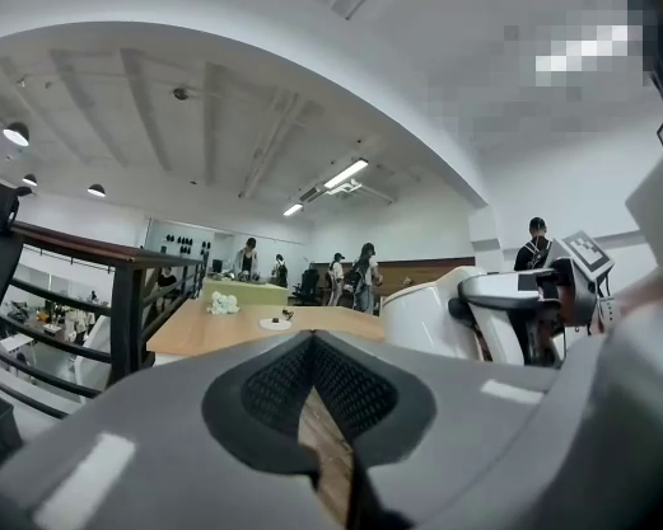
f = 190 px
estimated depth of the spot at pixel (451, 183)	7 ft
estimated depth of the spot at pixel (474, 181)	7 ft
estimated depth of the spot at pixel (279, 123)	9 ft
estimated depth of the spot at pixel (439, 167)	6 ft
